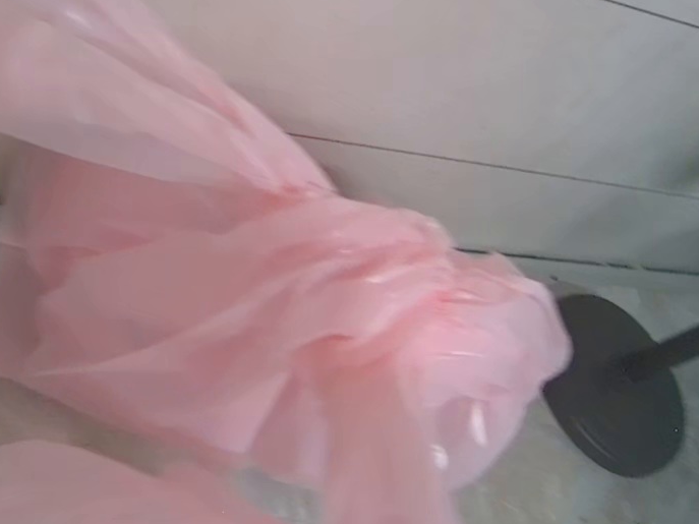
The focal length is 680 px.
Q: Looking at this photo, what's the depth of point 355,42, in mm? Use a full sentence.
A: Looking through the camera, point 355,42 is about 326 millimetres away.
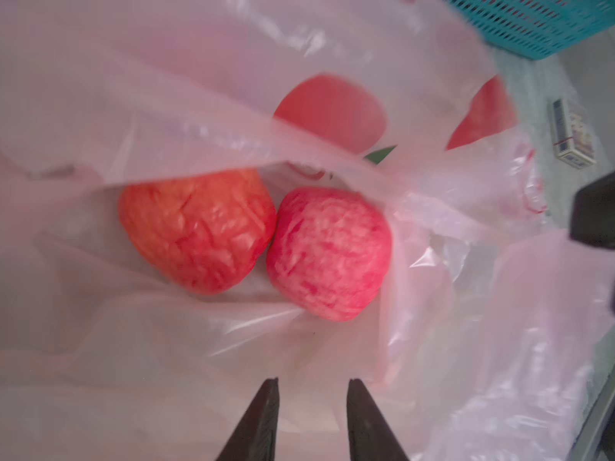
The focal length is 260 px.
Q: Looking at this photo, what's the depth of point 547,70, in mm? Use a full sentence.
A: Looking through the camera, point 547,70 is about 403 millimetres away.
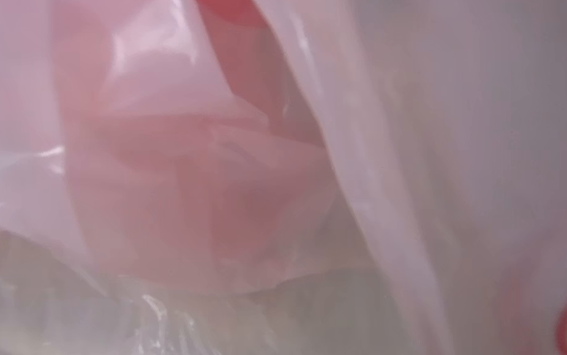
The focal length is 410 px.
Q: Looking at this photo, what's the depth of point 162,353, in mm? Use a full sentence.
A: Looking through the camera, point 162,353 is about 147 millimetres away.
